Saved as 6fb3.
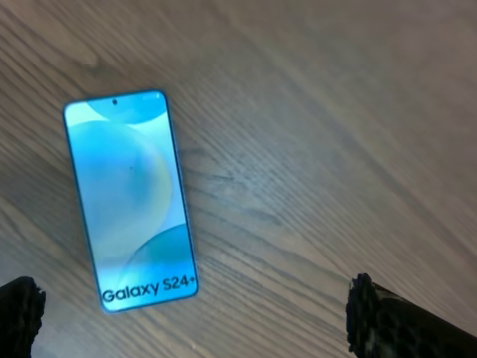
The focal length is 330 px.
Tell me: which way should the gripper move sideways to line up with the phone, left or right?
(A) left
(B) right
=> (A) left
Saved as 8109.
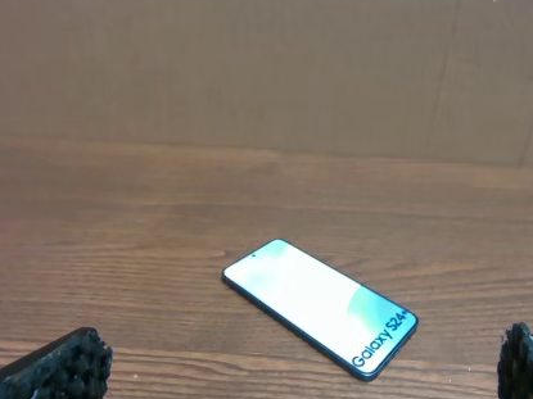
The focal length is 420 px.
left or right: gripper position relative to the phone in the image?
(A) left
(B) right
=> (A) left
